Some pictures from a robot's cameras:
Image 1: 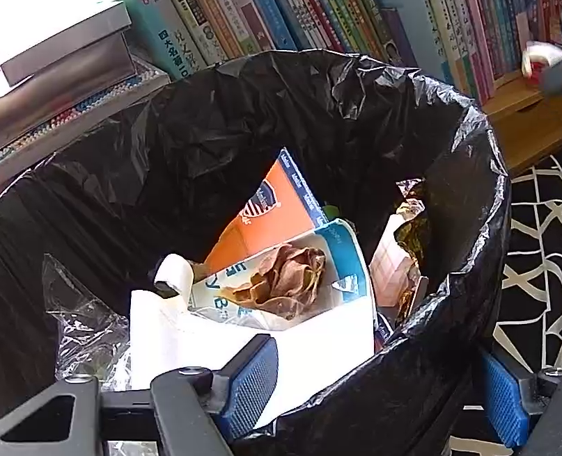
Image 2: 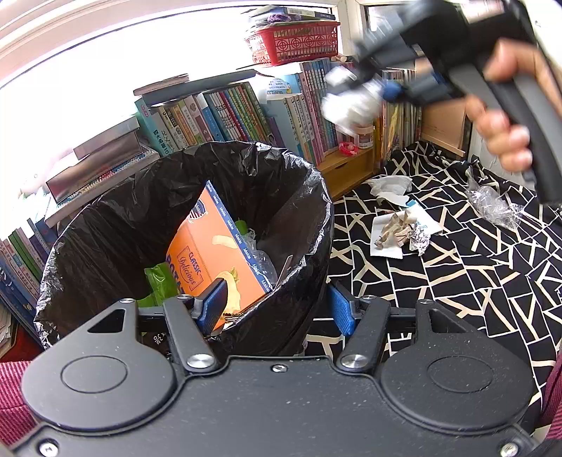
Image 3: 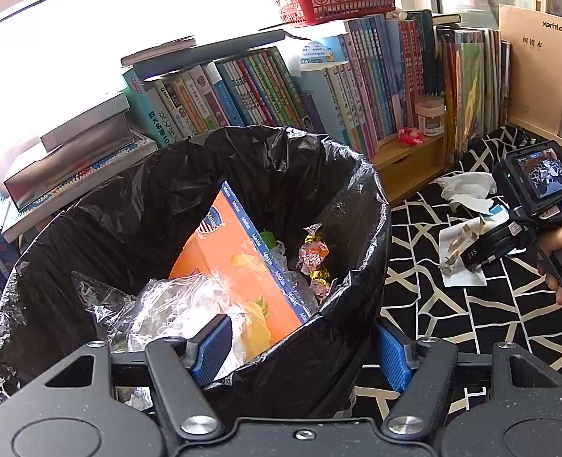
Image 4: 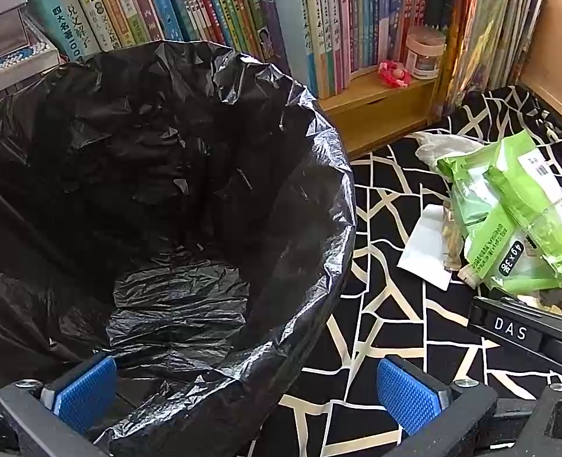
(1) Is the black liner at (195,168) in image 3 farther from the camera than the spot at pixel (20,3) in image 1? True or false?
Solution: false
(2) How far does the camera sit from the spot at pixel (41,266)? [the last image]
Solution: 11.4 inches
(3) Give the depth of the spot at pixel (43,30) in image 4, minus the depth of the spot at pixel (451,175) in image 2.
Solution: -12.0 inches
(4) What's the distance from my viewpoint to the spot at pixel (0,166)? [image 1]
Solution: 13.3 inches
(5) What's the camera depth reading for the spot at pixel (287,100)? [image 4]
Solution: 9.9 inches
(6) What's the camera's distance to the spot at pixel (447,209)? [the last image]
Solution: 18.1 inches
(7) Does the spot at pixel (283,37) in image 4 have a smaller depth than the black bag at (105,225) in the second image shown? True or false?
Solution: false
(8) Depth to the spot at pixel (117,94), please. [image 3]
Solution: 12.5 inches
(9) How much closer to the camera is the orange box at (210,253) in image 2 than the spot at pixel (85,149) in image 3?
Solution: 3.4 inches
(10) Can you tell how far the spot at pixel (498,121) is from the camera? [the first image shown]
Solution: 20.1 inches
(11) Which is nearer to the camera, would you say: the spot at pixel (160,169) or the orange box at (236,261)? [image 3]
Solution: the orange box at (236,261)
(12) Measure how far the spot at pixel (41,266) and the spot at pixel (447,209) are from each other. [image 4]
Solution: 15.9 inches
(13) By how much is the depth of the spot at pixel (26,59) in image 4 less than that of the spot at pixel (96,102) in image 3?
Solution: 1.8 inches
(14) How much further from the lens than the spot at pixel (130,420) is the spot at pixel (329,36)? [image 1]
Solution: 14.8 inches
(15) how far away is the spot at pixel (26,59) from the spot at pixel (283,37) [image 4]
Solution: 11.1 inches
